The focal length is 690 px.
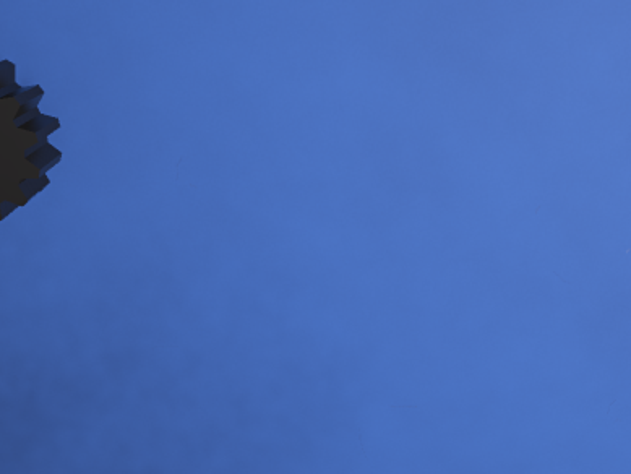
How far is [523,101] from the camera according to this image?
7.96 inches

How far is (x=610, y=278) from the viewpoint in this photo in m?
0.22

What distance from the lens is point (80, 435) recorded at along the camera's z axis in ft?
0.85

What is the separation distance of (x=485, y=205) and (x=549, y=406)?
0.274 ft

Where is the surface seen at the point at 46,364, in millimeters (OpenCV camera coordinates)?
(-95, 45, 247)

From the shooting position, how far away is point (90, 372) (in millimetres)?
248

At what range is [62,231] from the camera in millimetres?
226

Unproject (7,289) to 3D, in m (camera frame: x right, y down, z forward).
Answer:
(-0.103, 0.018, 0.235)

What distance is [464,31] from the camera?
195 mm

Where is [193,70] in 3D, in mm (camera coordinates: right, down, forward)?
(-35, -48, 203)

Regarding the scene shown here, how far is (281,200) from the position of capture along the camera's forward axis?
0.22m

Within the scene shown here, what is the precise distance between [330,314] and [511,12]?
0.11 metres

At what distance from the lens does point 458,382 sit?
0.797ft

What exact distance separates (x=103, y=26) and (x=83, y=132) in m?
0.03

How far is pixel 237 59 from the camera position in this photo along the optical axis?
0.20 metres
